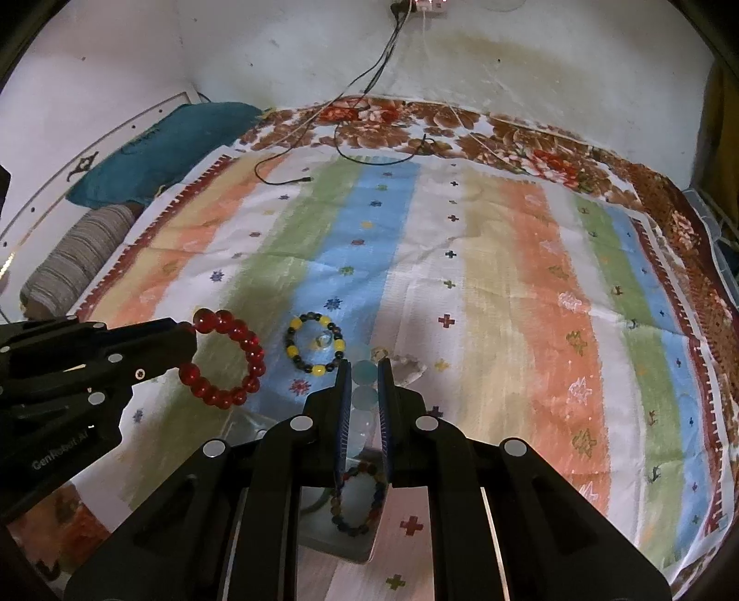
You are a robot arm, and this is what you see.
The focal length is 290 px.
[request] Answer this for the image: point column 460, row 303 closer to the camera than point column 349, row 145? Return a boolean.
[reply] true
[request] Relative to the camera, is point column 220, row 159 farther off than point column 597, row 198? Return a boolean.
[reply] true
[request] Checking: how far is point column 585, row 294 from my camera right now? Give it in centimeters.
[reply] 35.2 cm
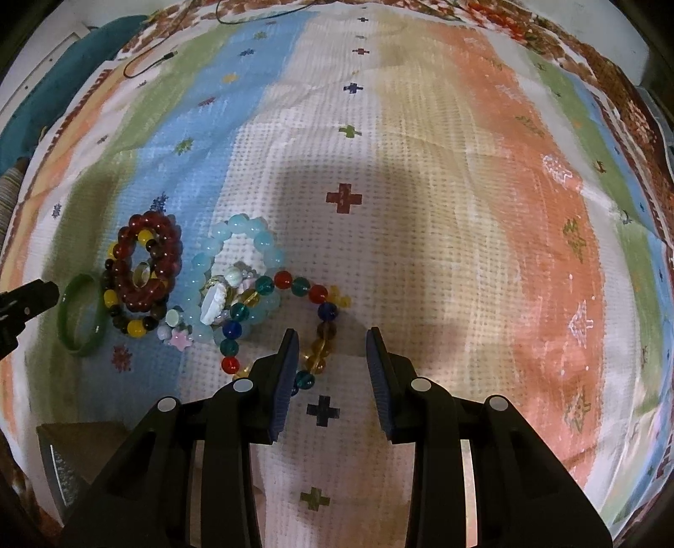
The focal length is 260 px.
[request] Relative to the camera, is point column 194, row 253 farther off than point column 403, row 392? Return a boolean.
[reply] true
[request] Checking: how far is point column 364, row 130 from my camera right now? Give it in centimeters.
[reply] 16.2 cm
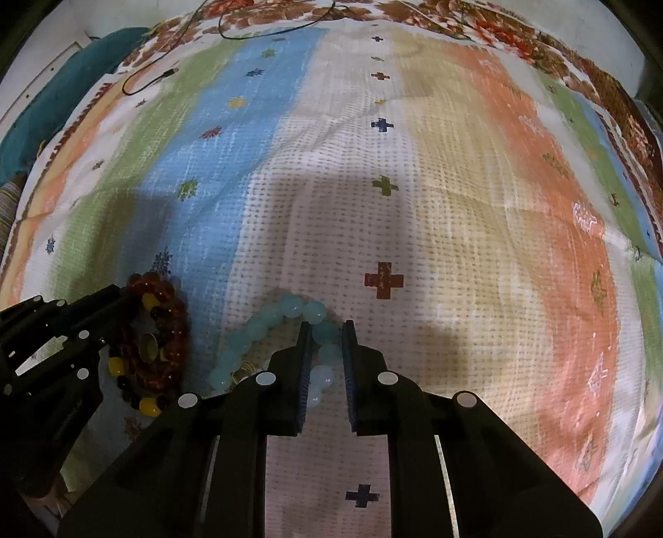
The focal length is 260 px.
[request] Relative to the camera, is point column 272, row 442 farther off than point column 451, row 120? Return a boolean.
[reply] false
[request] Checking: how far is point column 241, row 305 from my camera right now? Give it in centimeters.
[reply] 12.7 cm
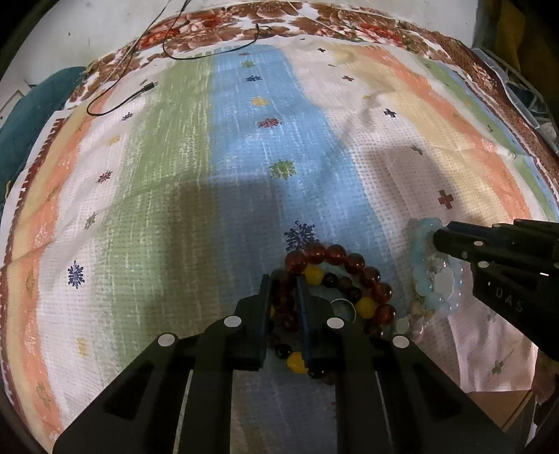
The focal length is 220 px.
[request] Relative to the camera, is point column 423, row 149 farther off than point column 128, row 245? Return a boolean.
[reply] true
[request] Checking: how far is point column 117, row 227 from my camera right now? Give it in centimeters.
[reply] 13.4 cm
